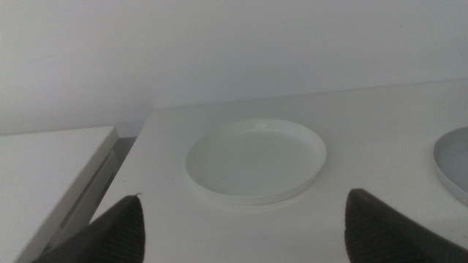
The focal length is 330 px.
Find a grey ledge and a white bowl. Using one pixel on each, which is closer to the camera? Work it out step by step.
Grey ledge: at (51, 168), depth ≈ 50.1 cm
White bowl: at (256, 158), depth ≈ 45.2 cm
Depths: 45.2 < 50.1
Answer: white bowl
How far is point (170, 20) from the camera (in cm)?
55.6
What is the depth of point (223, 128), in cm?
50.9
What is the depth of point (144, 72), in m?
0.60
